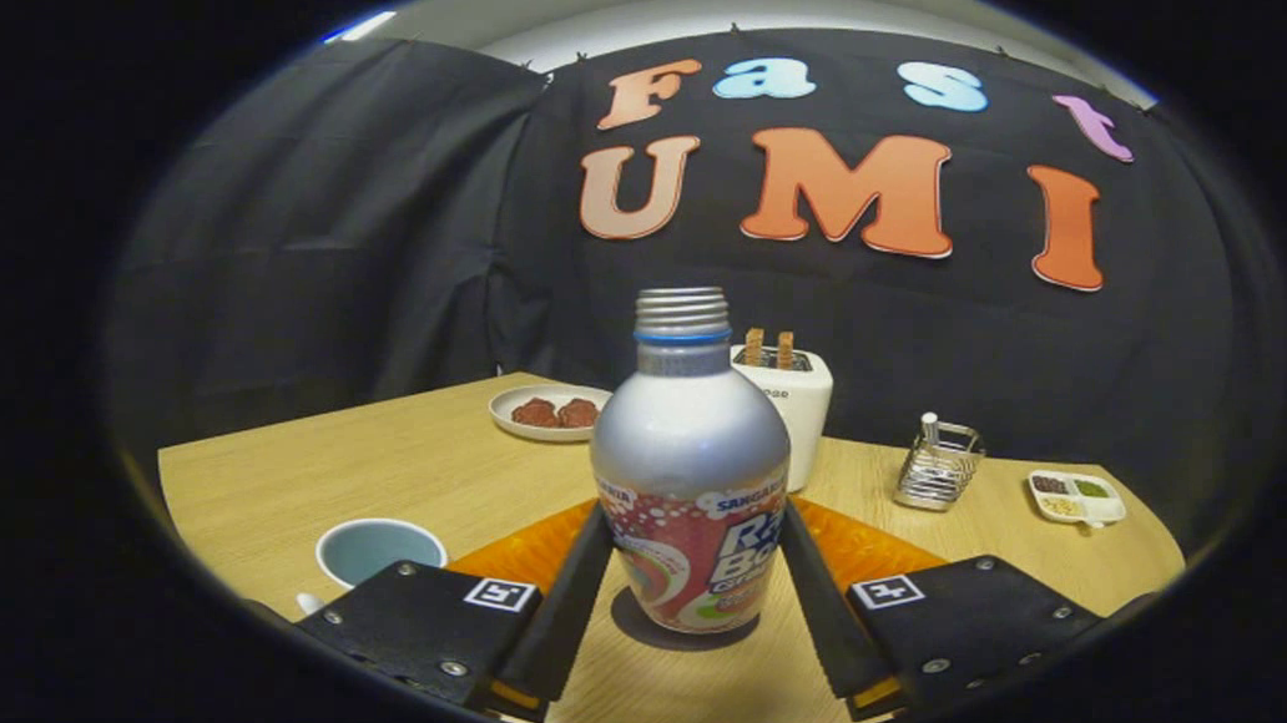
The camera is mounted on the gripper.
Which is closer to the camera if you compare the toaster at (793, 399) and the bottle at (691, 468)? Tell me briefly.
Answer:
The bottle, by the look of it.
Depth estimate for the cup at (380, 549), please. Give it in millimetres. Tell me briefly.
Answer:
Around 181 mm.
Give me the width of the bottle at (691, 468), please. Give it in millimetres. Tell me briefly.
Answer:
59 mm, roughly.
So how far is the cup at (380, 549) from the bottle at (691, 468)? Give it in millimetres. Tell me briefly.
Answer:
Estimated: 237 mm.
